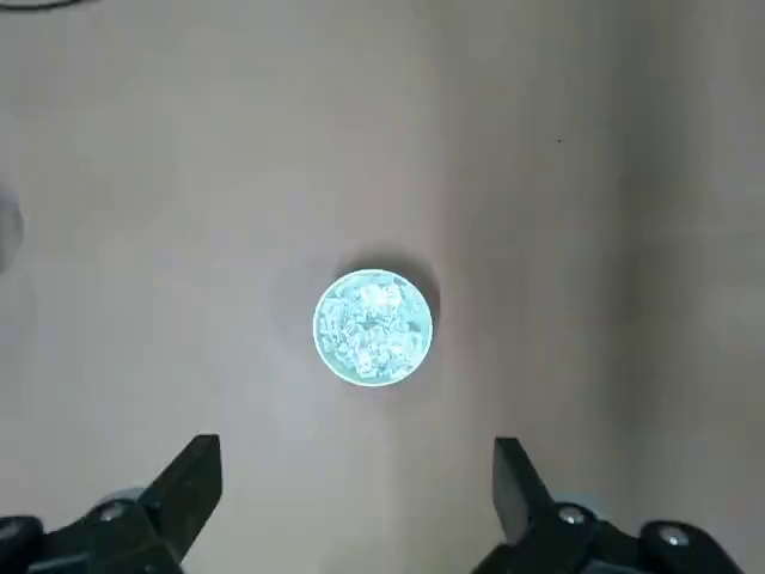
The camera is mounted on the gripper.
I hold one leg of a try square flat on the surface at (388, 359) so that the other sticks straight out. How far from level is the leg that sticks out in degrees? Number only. 75
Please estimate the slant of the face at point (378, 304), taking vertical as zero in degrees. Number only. 83
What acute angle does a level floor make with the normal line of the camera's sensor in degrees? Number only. 84
